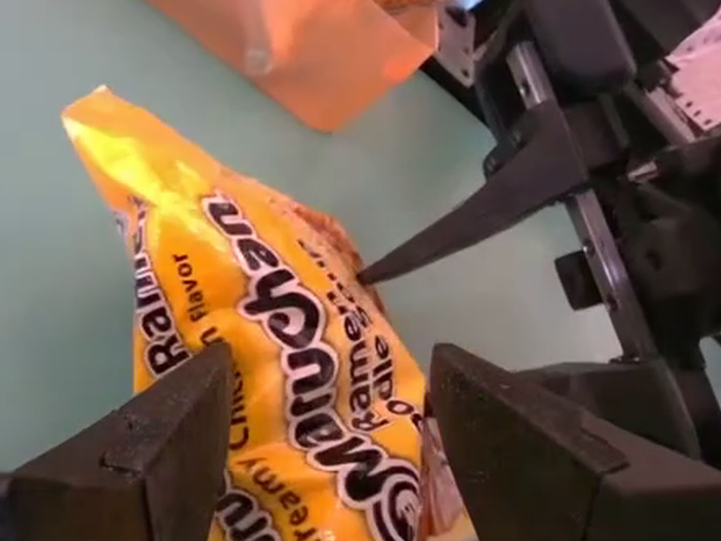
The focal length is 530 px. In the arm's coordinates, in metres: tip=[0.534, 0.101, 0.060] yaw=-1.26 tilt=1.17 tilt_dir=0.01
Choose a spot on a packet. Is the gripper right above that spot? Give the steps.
Packet: at (267, 316)
Spot straight below the gripper: (219, 446)
Error right in the image ≈ -0.019 m, after correcting for the viewing angle (in raw pixels, the point is right of the landing spot)
Error up in the image ≈ 0.004 m
Image right, in the arm's axes = (cos(yaw), sin(yaw)) = (cos(-1.26), sin(-1.26)) = (0.306, -0.952)
Image up, in the arm's axes = (-sin(yaw), cos(yaw)) = (0.952, 0.306)
Move = error right · image right + error up · image up = -0.019 · (0.306, -0.952) + 0.004 · (0.952, 0.306) = (-0.002, 0.019) m
Goal = tip + move = (0.534, 0.101) + (-0.002, 0.019) = (0.532, 0.120) m
Length of the move = √((-0.002)² + 0.019²) = 0.019 m
Lined up (within 0.02 m)? 0.019 < 0.02, so yes
